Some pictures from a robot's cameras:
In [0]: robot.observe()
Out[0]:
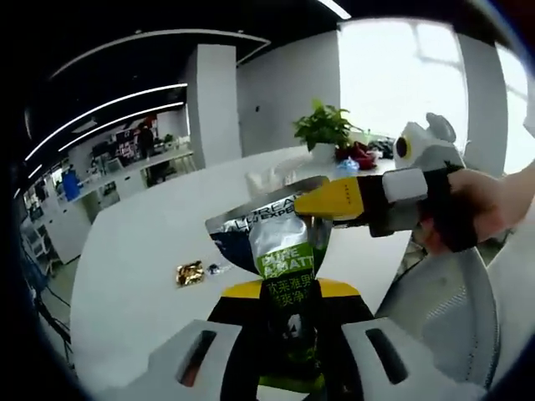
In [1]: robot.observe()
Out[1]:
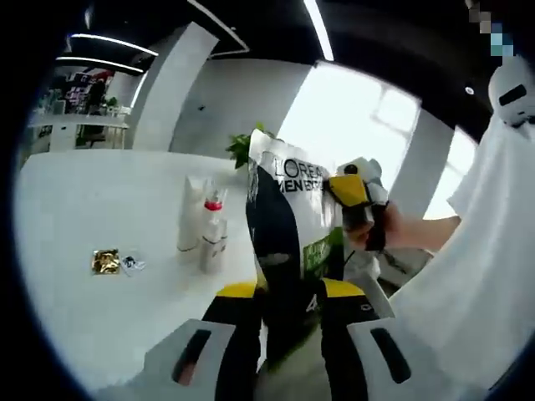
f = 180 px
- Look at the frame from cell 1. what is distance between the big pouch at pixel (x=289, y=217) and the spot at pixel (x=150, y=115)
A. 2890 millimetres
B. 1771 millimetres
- A
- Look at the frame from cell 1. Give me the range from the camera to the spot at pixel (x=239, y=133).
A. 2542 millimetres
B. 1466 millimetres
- A
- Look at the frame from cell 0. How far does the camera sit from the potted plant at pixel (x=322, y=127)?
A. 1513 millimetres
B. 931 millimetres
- B
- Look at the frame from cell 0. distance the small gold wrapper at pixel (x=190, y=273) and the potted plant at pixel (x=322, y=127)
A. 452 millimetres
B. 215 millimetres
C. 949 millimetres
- C
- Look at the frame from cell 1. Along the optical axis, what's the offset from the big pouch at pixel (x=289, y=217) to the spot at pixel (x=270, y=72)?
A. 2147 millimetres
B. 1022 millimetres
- A
